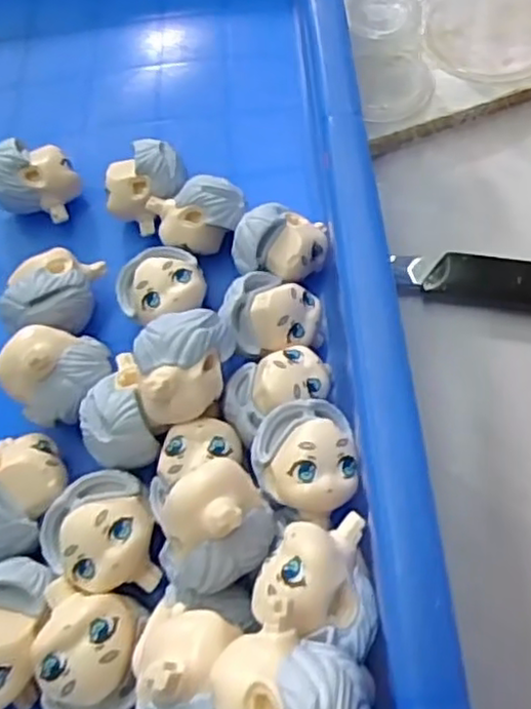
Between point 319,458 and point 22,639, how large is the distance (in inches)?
2.86

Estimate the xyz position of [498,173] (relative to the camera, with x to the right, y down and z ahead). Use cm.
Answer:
(8.2, -6.3, 22.2)

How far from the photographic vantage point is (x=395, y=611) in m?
0.127

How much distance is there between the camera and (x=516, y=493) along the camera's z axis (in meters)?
0.187

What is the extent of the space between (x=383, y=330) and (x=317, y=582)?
0.160ft

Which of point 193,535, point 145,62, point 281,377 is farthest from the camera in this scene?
point 145,62

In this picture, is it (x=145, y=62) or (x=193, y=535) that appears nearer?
(x=193, y=535)

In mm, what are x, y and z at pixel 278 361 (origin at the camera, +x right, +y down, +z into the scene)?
(4, 1, 183)

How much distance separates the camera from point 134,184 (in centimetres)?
21.7

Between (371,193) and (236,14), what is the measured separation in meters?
0.150

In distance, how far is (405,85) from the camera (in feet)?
0.761

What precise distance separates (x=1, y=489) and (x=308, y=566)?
83 millimetres

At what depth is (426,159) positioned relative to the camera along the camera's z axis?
0.752 feet

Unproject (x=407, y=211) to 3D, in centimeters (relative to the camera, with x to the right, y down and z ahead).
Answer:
(4.8, -4.8, 22.1)

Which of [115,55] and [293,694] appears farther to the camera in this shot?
[115,55]

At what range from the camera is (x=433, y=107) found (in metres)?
0.227

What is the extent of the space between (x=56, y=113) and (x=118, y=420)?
13.0cm

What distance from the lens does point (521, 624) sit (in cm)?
17.7

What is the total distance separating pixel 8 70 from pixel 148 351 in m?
0.157

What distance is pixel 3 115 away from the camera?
25.7cm

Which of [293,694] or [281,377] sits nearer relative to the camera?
[293,694]

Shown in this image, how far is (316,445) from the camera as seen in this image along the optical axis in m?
0.161

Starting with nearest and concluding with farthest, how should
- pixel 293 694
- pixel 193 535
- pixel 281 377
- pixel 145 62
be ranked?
pixel 293 694 < pixel 193 535 < pixel 281 377 < pixel 145 62
